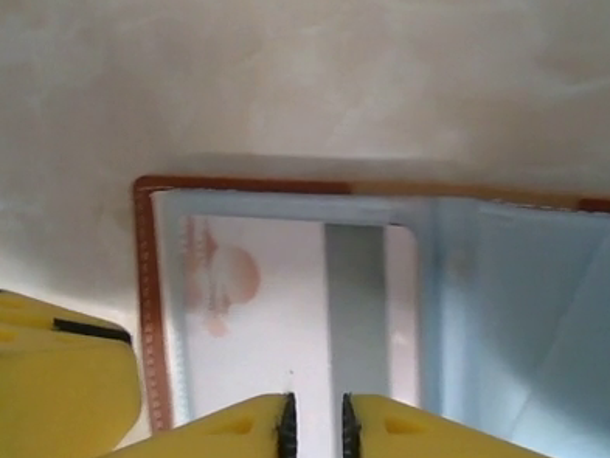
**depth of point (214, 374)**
~15.4 cm

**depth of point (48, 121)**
~16.8 cm

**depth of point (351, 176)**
~12.4 cm

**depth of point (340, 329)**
~13.2 cm

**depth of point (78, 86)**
~15.9 cm

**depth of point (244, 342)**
~14.7 cm

